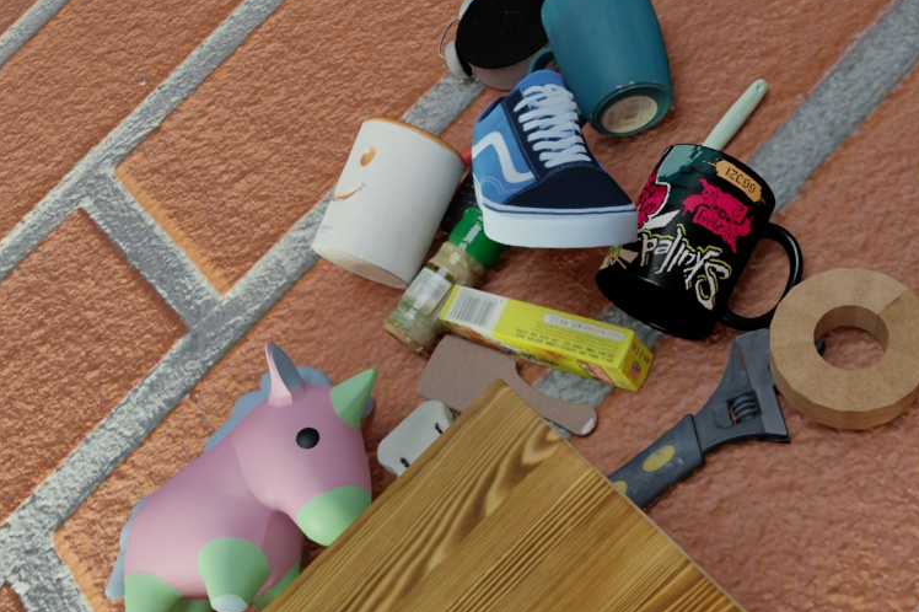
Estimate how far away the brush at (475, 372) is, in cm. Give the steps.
Edge pixels: (426, 362), (596, 424)
Physical span parallel to the image plane ~ 12.4 cm
Span in pixels = sqrt((596 - 426)**2 + (424 - 362)**2) = 181 px
Focal length ~ 1130 px
Depth = focal length * physical span / span in pixels = 1130 * 12.4 / 181 = 77.4 cm
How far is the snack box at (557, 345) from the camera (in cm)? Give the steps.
Edge pixels: (443, 304), (649, 365)
Physical span parallel to the image plane ~ 14.5 cm
Span in pixels = sqrt((649 - 443)**2 + (365 - 304)**2) = 215 px
Depth = focal length * physical span / span in pixels = 1130 * 14.5 / 215 = 76.2 cm
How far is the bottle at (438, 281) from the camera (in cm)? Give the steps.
Edge pixels: (481, 212), (391, 335)
Physical span parallel to the image plane ~ 11.0 cm
Span in pixels = sqrt((481 - 391)**2 + (335 - 212)**2) = 152 px
Depth = focal length * physical span / span in pixels = 1130 * 11.0 / 152 = 81.8 cm
